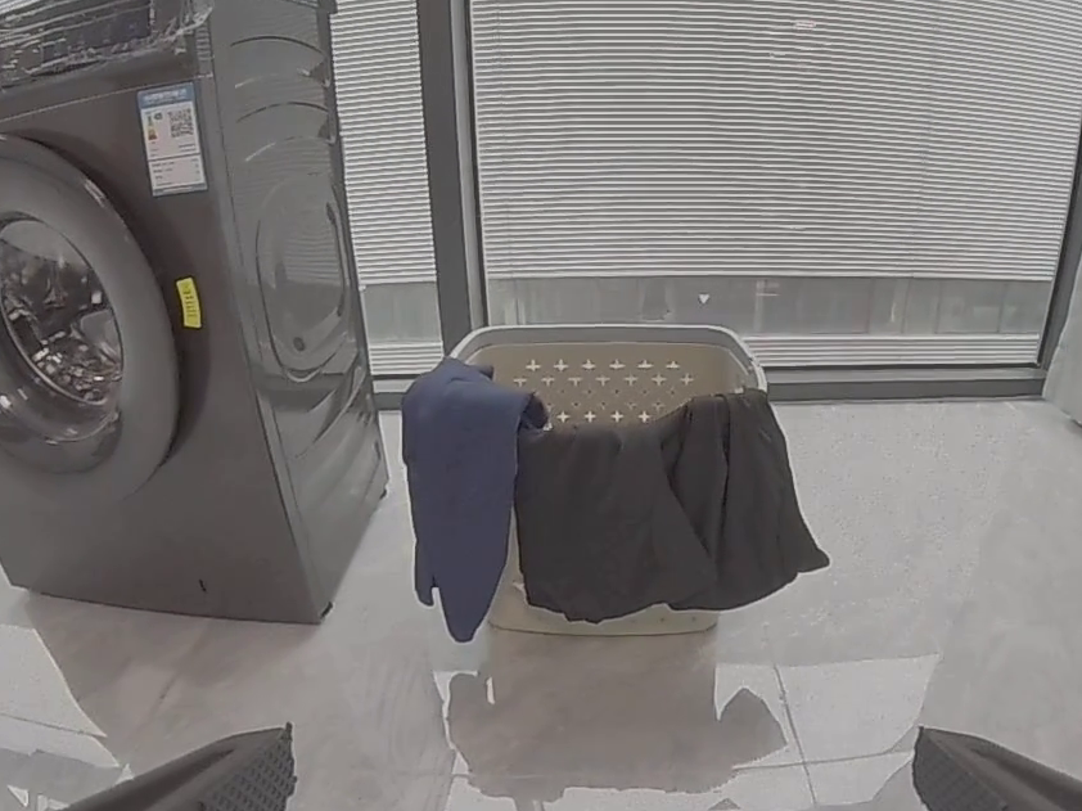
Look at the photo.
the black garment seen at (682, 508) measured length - 312 mm
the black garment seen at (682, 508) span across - 209 mm
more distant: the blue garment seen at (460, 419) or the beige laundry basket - the beige laundry basket
